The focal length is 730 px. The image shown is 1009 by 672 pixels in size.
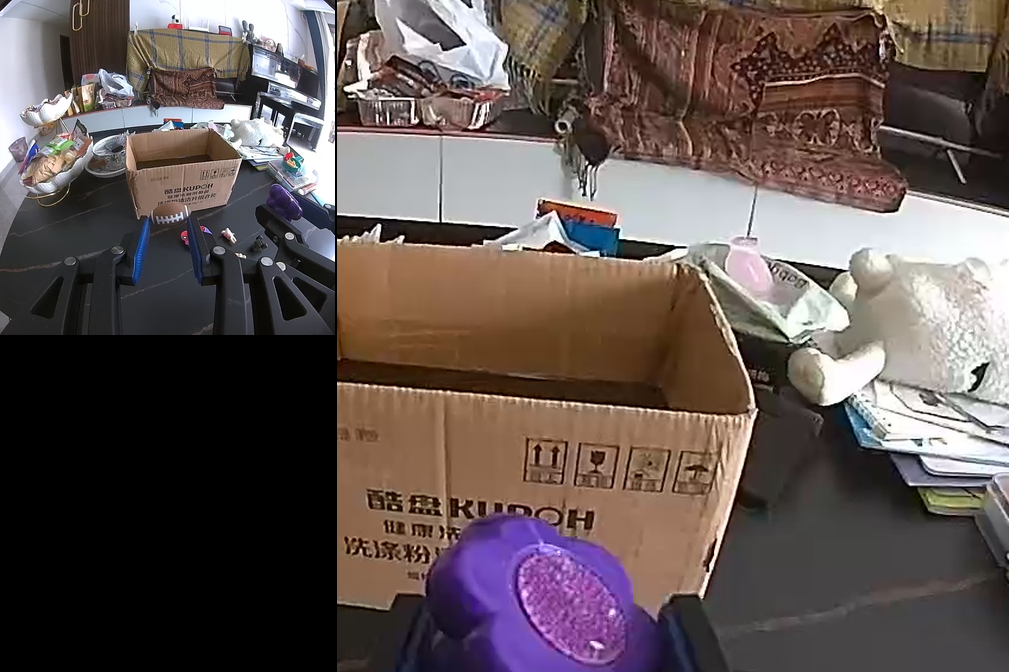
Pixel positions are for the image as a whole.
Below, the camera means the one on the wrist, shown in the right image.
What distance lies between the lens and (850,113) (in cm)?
163.5

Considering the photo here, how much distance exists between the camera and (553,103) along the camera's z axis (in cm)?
157.9

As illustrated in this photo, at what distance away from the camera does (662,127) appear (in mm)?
1536

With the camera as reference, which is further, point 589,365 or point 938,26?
point 938,26

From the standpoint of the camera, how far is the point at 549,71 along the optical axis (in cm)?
155.1

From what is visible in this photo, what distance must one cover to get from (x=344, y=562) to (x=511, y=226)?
1236 millimetres

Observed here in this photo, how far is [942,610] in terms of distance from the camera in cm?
42.3

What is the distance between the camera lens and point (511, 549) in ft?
0.34

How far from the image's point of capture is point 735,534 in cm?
45.6

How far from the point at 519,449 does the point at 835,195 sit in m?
1.30

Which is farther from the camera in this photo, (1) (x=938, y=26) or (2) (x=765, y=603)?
(1) (x=938, y=26)

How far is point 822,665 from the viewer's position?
14.64 inches

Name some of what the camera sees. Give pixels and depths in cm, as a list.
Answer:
- box (489,461): 29.9 cm
- plush sheep (959,332): 56.2 cm
- purple flower-shaped toy (537,641): 9.2 cm

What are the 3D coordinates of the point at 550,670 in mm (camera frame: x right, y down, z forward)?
(-15, 44, 89)

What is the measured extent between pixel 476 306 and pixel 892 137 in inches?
59.33

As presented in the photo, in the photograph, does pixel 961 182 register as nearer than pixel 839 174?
No

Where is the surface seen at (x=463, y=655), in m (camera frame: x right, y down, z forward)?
(-0.027, 0.043, 0.089)

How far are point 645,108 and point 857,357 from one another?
117.8cm
